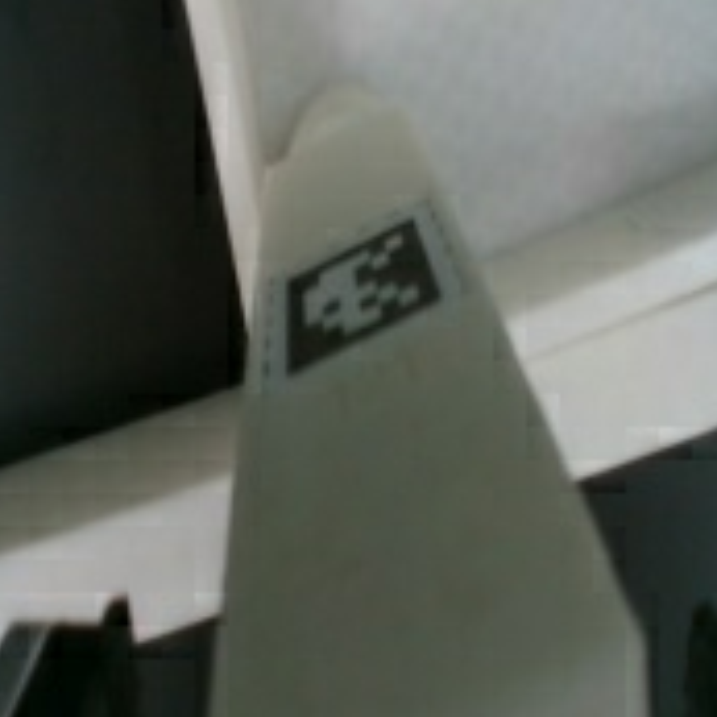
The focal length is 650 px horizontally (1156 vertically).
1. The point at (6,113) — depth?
approx. 161 mm
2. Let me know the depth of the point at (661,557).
approx. 201 mm
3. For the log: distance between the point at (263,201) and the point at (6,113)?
approx. 70 mm
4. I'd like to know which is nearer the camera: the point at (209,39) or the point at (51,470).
the point at (209,39)
